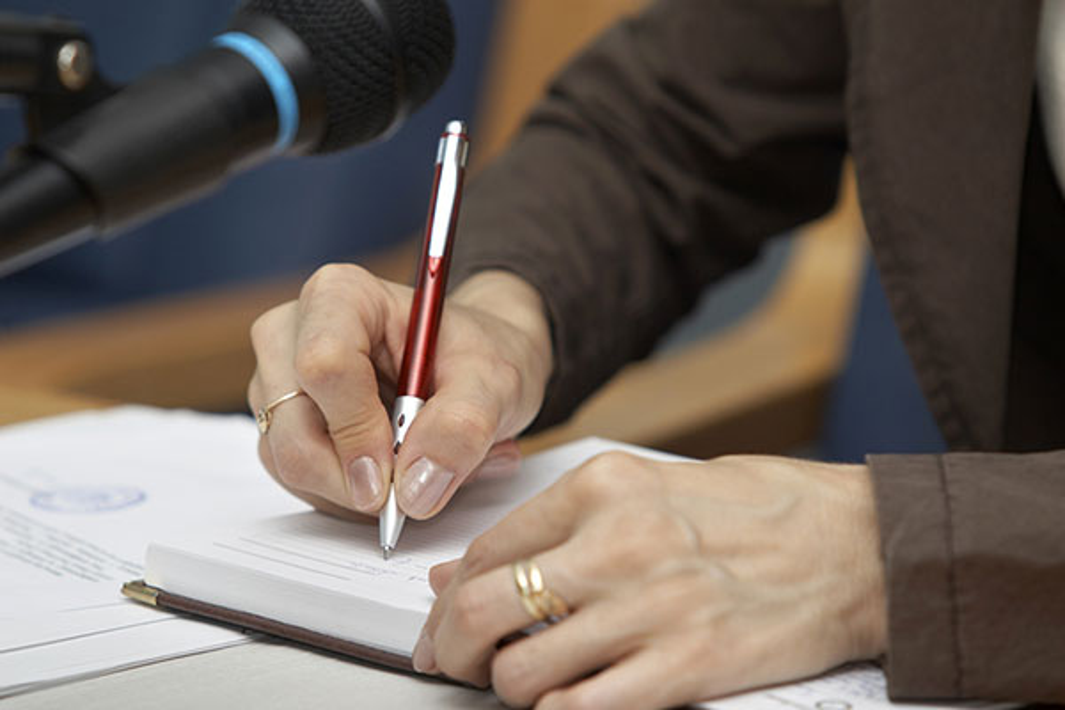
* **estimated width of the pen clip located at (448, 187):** 0.7 centimetres.
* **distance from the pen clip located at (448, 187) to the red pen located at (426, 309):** 3.9 centimetres.
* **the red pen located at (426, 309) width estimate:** 0.9 centimetres.
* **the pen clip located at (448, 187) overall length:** 4.3 centimetres.
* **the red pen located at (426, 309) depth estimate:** 61.5 centimetres.
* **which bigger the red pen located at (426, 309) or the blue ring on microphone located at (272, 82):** The red pen.
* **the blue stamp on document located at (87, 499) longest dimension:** 3.8 centimetres.
